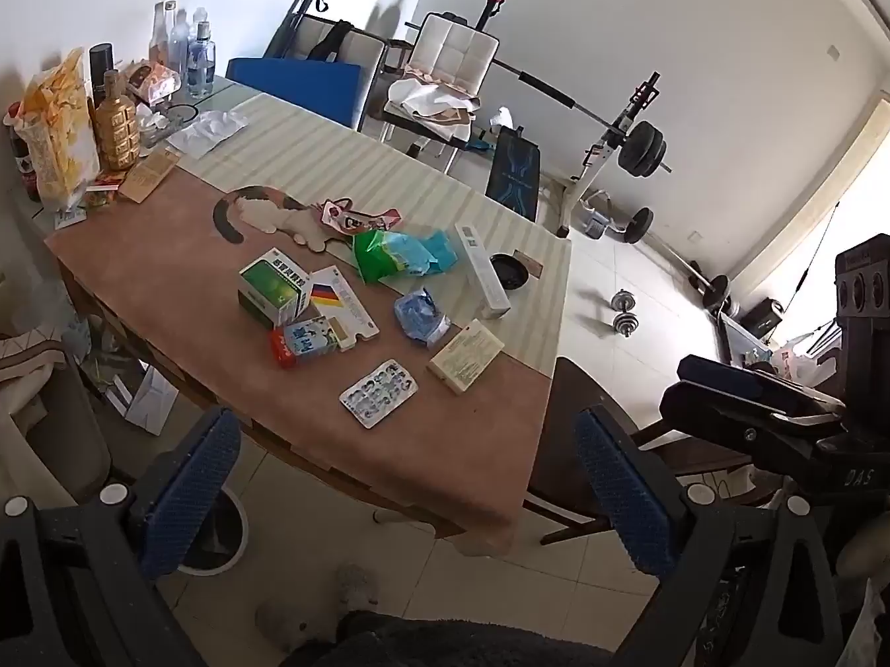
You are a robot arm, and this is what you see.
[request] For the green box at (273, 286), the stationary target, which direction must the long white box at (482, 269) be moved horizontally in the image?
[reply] left
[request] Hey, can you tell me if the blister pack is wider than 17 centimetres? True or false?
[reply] false
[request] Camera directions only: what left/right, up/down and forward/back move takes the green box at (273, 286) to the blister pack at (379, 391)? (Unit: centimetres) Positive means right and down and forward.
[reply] (+14.9, +15.7, +3.3)
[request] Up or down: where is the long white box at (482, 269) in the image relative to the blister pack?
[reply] up
